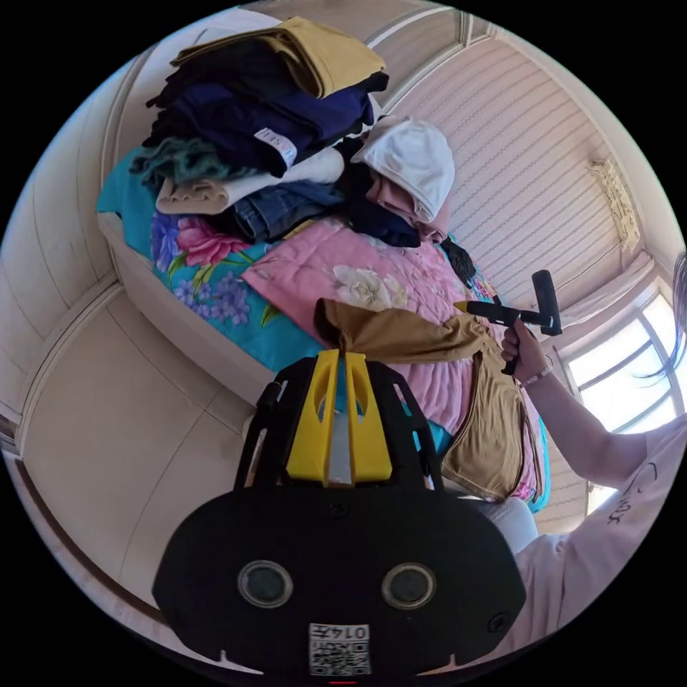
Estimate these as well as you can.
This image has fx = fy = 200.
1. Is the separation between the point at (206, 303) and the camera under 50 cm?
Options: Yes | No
Yes
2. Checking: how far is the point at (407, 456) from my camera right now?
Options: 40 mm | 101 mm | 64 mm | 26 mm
64 mm
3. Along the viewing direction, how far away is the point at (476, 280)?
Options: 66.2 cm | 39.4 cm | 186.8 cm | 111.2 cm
111.2 cm
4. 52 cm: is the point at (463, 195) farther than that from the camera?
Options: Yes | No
Yes
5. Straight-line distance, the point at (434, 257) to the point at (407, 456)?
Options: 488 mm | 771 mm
771 mm
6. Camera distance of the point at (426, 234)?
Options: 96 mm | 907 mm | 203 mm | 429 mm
429 mm
